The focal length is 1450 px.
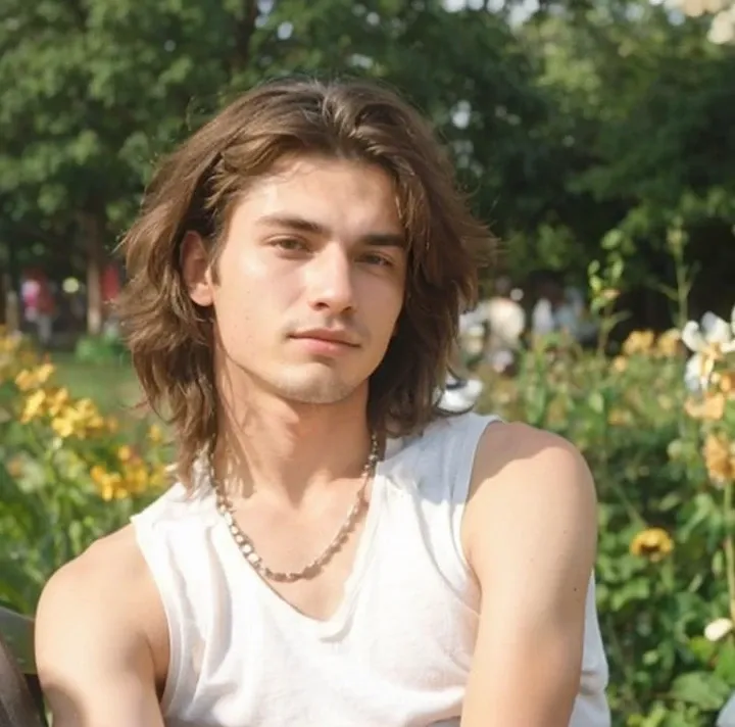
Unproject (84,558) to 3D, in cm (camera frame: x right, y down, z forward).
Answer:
(-34, 24, 177)

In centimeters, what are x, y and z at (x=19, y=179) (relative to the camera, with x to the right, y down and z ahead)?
(-503, -267, 2098)

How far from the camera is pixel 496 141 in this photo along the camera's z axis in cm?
2091

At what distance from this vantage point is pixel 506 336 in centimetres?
589

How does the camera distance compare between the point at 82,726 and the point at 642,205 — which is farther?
the point at 642,205

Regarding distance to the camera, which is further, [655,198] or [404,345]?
[655,198]

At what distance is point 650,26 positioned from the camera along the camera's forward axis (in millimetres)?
24469

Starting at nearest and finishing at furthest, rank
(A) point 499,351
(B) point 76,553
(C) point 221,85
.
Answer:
(B) point 76,553 → (A) point 499,351 → (C) point 221,85

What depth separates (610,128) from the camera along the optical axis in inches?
808

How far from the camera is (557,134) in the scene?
22453mm

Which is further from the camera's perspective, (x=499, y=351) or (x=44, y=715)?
(x=499, y=351)

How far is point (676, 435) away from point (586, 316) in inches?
67.4

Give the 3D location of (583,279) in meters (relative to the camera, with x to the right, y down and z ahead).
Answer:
(3.47, -1.35, 23.30)

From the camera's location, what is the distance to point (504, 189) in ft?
72.7

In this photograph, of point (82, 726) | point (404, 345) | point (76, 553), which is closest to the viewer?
point (82, 726)

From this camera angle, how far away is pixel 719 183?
19.4 metres

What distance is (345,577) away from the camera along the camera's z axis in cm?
175

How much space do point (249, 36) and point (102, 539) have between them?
18111 mm

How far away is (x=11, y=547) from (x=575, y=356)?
2.87 m

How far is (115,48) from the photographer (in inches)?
746

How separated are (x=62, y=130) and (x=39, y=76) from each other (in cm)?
86

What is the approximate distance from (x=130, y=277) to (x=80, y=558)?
460 mm

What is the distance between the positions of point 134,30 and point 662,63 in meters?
7.84
